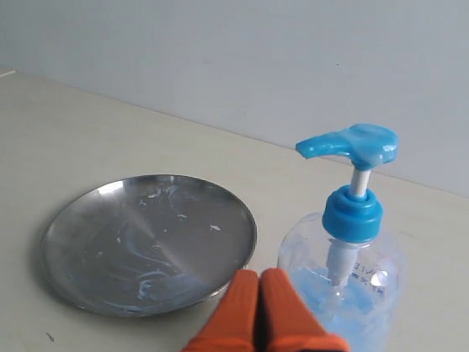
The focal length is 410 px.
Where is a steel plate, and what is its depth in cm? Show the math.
Pixel: (147, 242)
Edge pixels: (42, 254), (256, 236)
Size in pixels = sqrt((256 - 42)**2 + (254 - 236)**2) = 215 px
Physical size ~ 25.6 cm
Depth = focal length * physical size / size in pixels = 410 * 25.6 / 215 = 48.8 cm
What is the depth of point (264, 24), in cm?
65.5
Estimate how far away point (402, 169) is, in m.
0.68
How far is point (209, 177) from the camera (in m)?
0.67
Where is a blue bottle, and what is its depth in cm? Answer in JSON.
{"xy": [347, 278], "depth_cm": 26.2}
